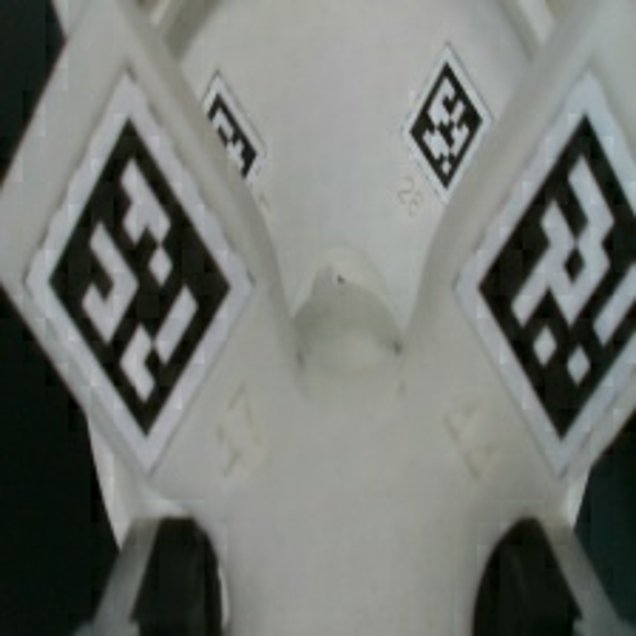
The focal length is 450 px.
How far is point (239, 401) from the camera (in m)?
0.067
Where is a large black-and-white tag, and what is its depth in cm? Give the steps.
Pixel: (134, 273)
Endpoints: (51, 321), (217, 224)
Size in pixels = √((217 − 51)² + (321 − 224)²) = 192 px
True size ≈ 2.7 cm
Distance from the camera = focal length × true size / size in pixels = 450 × 2.7 / 192 = 6.3 cm
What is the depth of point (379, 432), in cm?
6.6
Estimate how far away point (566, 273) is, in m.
0.066
